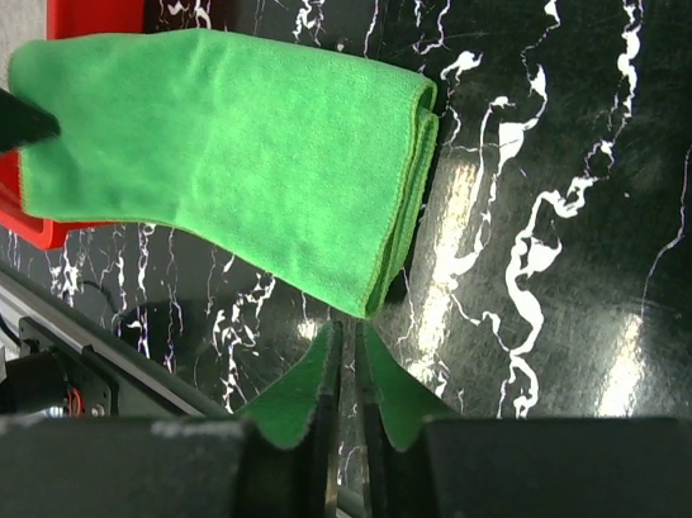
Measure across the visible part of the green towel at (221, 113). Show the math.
Physical size ~ 14.5 cm
Endpoints: (187, 231), (244, 35)
Size in the image = sqrt((244 - 187)**2 + (231 - 35)**2) = 204 px
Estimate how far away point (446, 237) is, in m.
0.282
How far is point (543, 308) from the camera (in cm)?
25.7
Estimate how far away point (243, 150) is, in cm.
33.8
